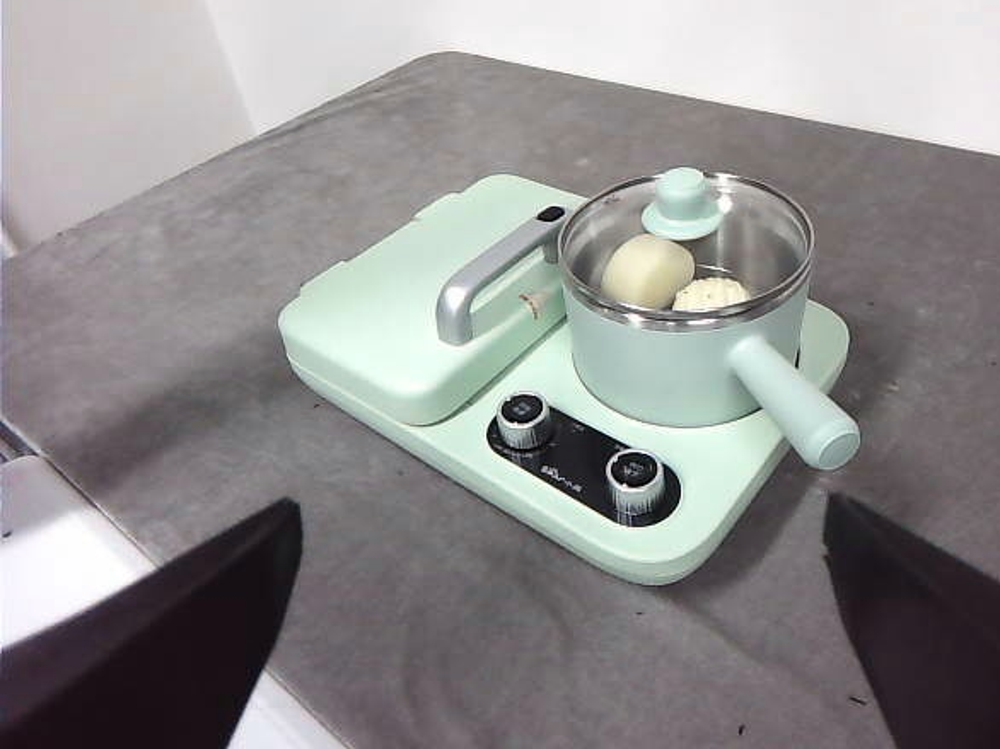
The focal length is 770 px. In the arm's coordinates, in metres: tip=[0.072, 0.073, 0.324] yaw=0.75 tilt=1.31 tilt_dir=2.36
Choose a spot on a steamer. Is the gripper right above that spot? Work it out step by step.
Steamer: pixel (673, 359)
Where the gripper would land: below the image
Error right in the image ≈ 0.040 m
Error up in the image ≈ 0.265 m
Image right, in the arm's axes = (cos(yaw), sin(yaw)) = (cos(0.75), sin(0.75)) = (0.732, 0.682)
Image up, in the arm's axes = (-sin(yaw), cos(yaw)) = (-0.682, 0.732)
Move = error right · image right + error up · image up = 0.040 · (0.732, 0.682) + 0.265 · (-0.682, 0.732) = (-0.151, 0.221) m
Target = tip + move = (0.072, 0.073) + (-0.151, 0.221) = (-0.079, 0.294) m
Length of the move = √((-0.151)² + 0.221²) = 0.268 m
Lined up (within 0.02 m)? 0.268 ≥ 0.02, so no
